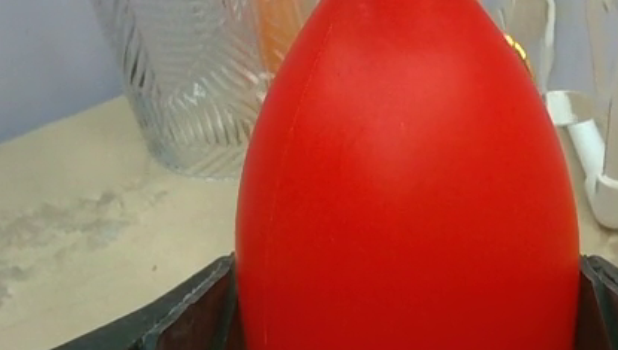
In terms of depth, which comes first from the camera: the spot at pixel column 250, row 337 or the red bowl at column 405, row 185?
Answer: the red bowl at column 405, row 185
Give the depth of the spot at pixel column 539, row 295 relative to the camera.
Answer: 108 millimeters
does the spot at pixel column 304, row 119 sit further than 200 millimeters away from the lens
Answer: no
